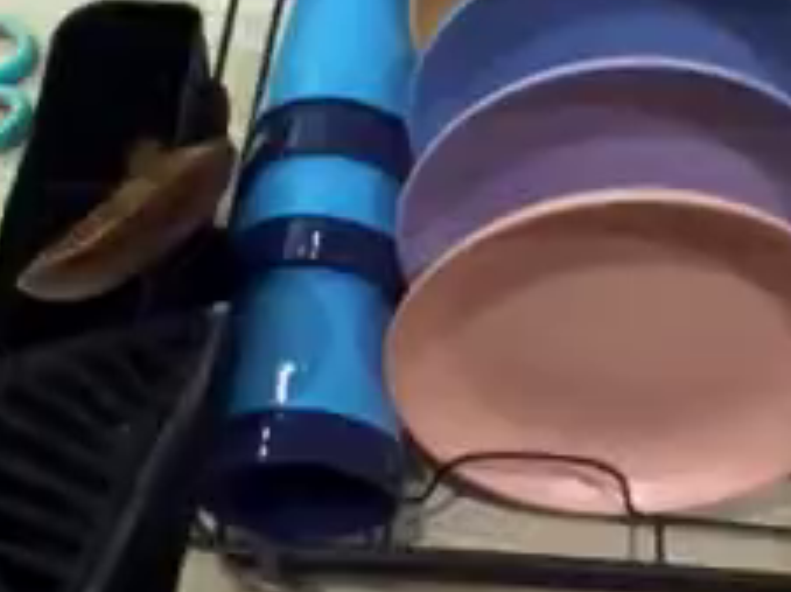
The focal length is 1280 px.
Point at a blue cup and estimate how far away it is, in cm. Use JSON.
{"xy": [309, 457], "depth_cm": 43.9}
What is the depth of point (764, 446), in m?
0.499
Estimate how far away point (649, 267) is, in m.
0.449
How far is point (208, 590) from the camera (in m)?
0.504
